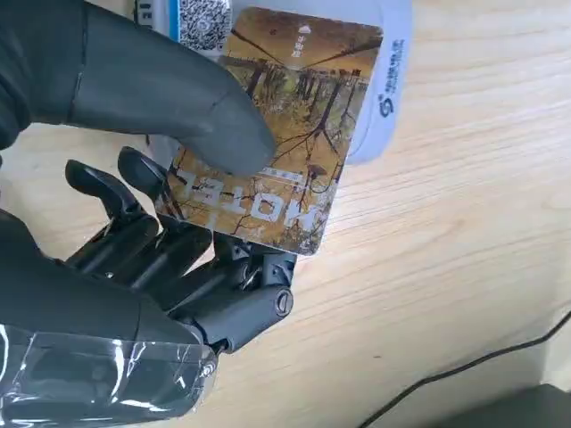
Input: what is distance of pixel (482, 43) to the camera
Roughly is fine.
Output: 0.23 meters
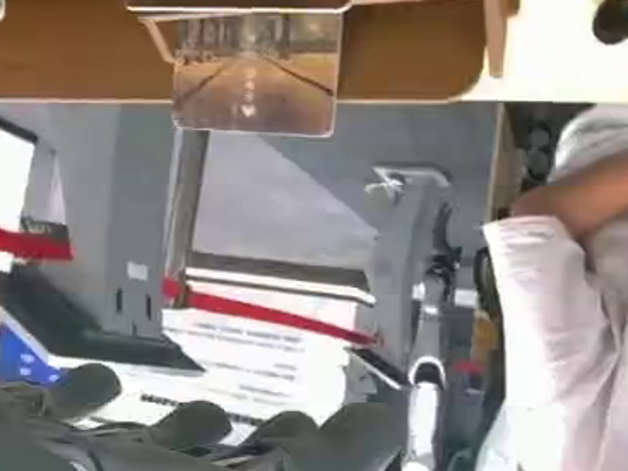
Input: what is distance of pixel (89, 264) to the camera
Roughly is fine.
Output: 1.32 meters
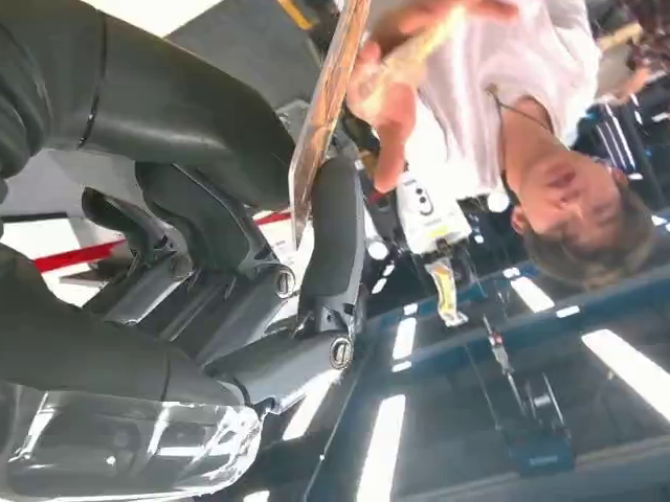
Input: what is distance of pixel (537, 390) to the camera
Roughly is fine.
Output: 2.09 meters
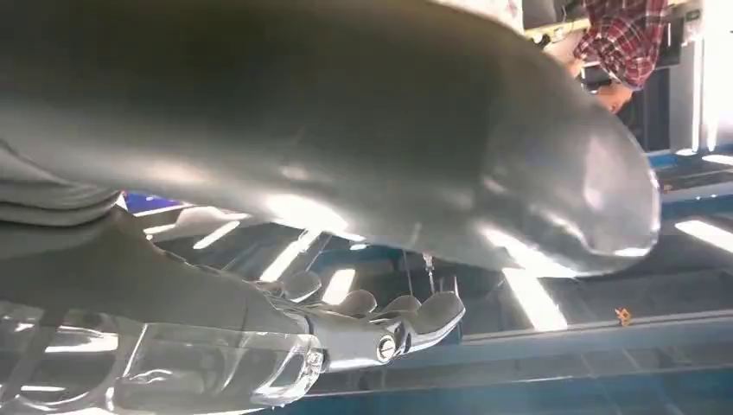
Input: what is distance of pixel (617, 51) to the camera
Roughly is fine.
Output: 1.81 meters
